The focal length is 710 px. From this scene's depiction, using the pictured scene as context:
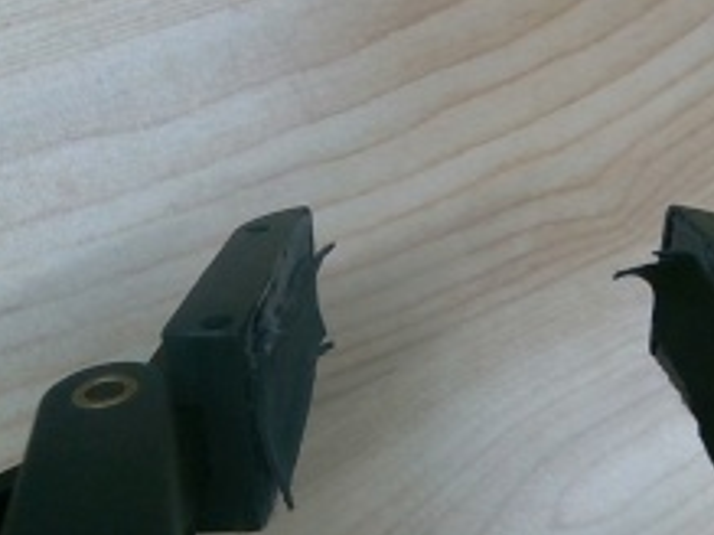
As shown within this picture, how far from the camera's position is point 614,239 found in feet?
0.53

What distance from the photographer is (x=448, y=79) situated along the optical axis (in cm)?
16.2

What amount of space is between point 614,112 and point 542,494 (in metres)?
0.09

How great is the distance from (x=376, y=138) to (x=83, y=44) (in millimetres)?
63

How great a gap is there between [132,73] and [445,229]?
7.3 centimetres

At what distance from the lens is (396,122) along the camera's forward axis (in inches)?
6.23

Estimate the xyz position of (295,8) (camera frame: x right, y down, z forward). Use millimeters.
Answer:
(-13, -57, 160)

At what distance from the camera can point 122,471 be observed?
0.208 ft

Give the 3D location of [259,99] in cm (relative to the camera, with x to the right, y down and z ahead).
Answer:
(-2.0, -3.6, 15.5)

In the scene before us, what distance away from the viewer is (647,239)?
0.531 ft

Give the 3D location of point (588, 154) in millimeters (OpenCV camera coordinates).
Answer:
(55, -27, 163)

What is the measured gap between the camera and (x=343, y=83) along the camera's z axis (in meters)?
0.16

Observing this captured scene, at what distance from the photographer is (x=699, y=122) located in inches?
6.67

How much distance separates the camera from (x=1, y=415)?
0.14m

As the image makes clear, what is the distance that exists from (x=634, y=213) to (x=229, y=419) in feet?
0.39

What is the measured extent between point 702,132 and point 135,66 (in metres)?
0.13

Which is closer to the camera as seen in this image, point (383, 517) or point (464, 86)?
point (383, 517)

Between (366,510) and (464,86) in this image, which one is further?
(464,86)

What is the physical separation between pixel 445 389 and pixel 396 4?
0.290 ft

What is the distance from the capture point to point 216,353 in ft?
0.25
